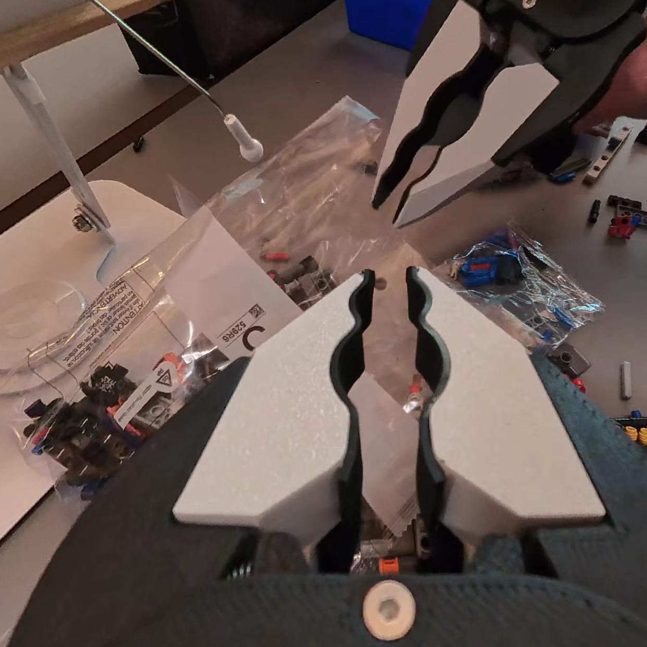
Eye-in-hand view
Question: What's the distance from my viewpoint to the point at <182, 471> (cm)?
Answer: Approx. 7.5 cm

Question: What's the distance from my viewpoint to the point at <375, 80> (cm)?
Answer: Approx. 39.9 cm

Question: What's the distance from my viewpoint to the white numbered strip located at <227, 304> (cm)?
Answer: Approx. 21.2 cm

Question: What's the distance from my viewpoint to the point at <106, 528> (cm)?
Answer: Approx. 6.8 cm

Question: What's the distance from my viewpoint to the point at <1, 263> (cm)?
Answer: Approx. 31.9 cm

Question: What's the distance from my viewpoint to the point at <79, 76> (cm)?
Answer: Approx. 43.5 cm

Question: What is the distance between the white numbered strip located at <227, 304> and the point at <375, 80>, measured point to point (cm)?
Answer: Approx. 30.8 cm

